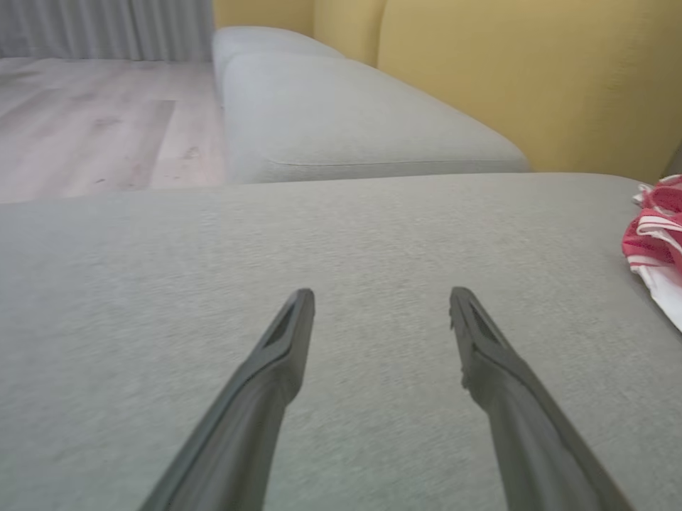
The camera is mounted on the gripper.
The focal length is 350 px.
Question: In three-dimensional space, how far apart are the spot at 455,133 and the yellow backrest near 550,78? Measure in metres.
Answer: ~0.229 metres

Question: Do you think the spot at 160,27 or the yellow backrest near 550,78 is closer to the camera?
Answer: the yellow backrest near 550,78

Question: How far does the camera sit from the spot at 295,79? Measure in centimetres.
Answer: ~89.7 centimetres

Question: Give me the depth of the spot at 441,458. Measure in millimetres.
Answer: ~144 millimetres

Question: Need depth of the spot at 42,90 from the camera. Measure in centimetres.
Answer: ~205.9 centimetres

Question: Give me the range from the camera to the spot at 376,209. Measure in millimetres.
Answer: ~321 millimetres

